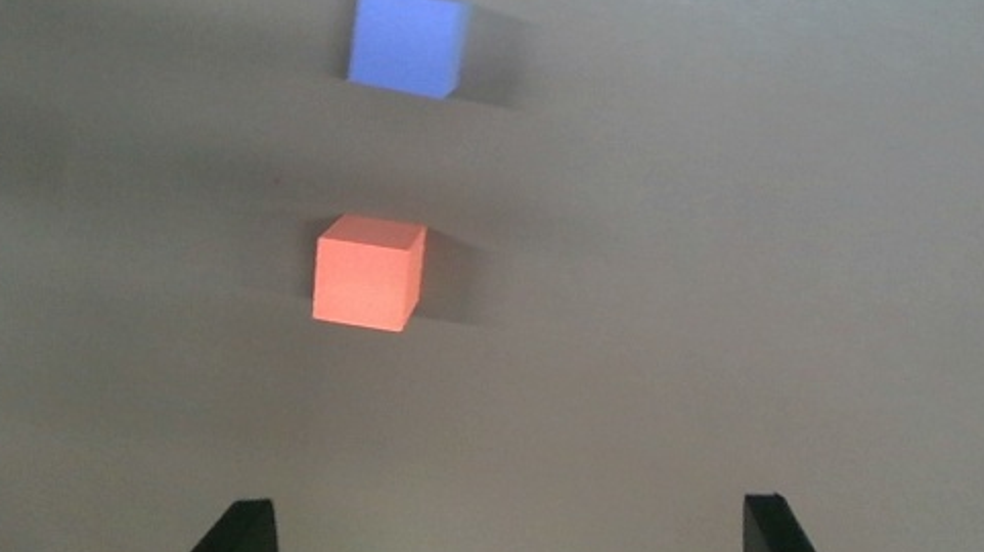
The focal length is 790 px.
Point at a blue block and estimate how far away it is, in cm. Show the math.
Position in the image: (410, 33)
Edge pixels: (354, 32), (460, 51)
Span in the image = √((460 - 354)² + (51 - 32)²) = 108 px
Real span ≈ 6.7 cm
Depth = focal length · real span / span in the image = 790 · 6.7 / 108 = 49.0 cm
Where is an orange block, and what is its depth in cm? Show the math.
Position in the image: (369, 258)
Edge pixels: (361, 326), (375, 219)
Span in the image = √((375 - 361)² + (326 - 219)²) = 108 px
Real span ≈ 7.8 cm
Depth = focal length · real span / span in the image = 790 · 7.8 / 108 = 57.1 cm
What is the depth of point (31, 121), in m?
0.576
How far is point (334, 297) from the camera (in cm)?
54.1
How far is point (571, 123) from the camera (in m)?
0.563
